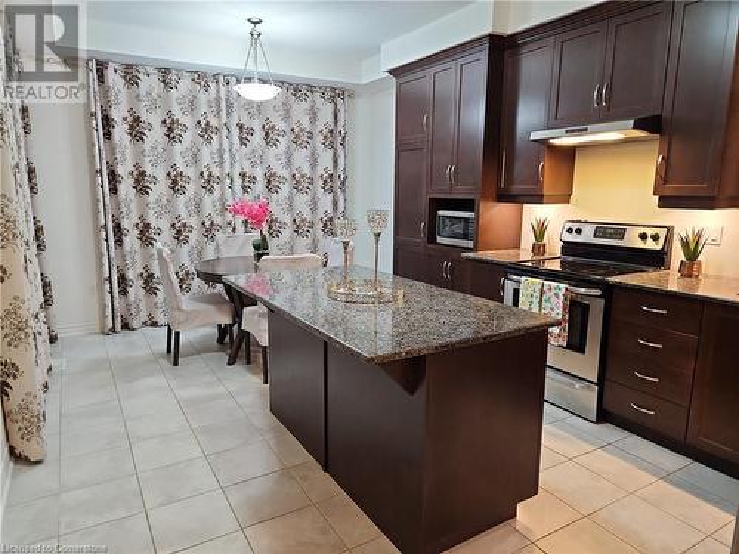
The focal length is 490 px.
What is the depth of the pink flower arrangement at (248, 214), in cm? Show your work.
Opposite edges: (227, 210), (271, 210)
Physical span ≈ 34.1 cm
Span in pixels = 271 - 227 = 44 px
Distance from the camera = focal length · physical span / span in pixels = 490 · 34.1 / 44 = 379.8 cm
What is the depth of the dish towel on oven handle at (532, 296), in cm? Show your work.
Opposite edges: (531, 277), (528, 310)
Physical span ≈ 21.2 cm
Span in pixels = √((531 - 528)² + (310 - 277)²) = 33 px
Distance from the camera = focal length · physical span / span in pixels = 490 · 21.2 / 33 = 314.8 cm
